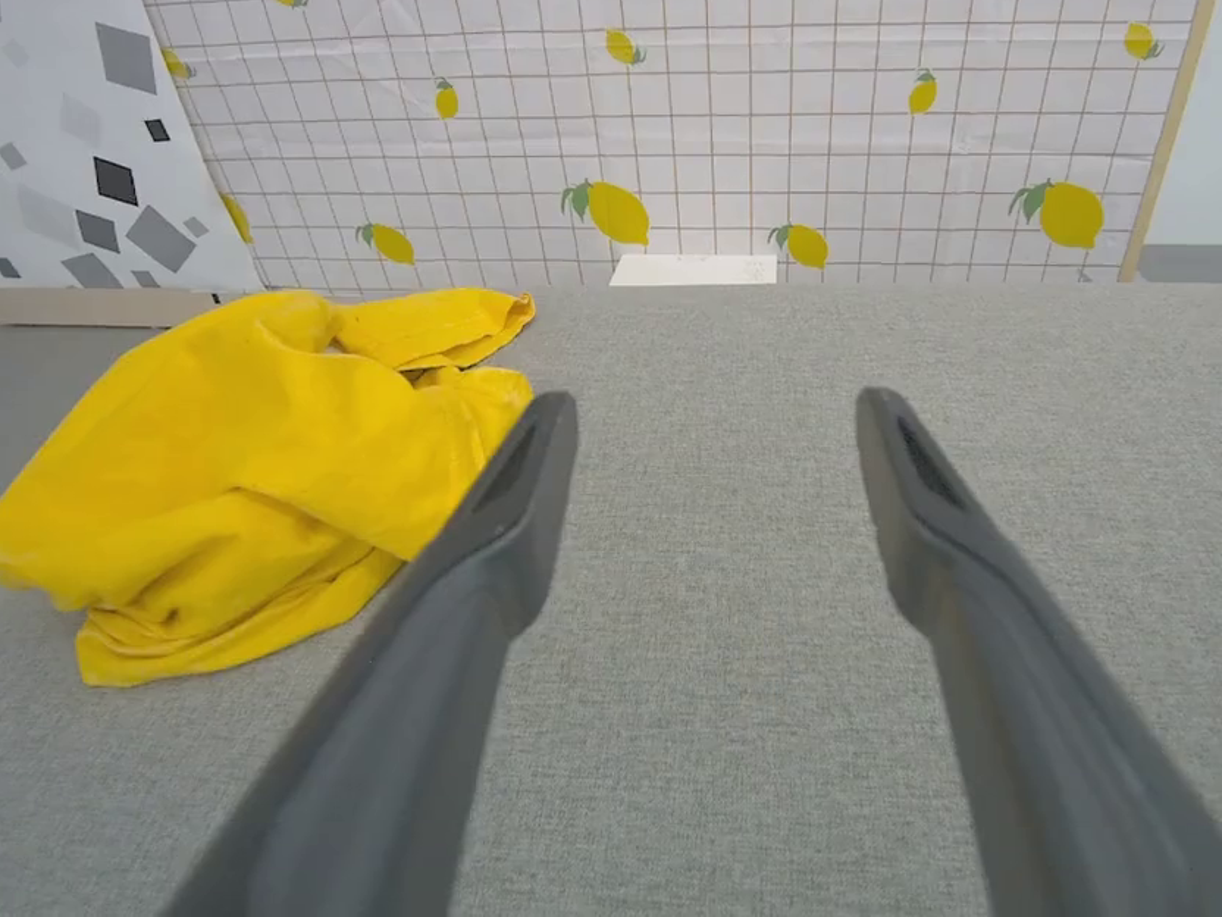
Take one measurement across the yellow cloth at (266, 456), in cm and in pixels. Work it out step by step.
Actual size ~ 22.7 cm
Edge pixels: (75, 644), (435, 292)
Size in the image = sqrt((435 - 75)**2 + (644 - 292)**2) = 503 px
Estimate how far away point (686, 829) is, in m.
0.200
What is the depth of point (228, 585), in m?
0.235
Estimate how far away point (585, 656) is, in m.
0.244
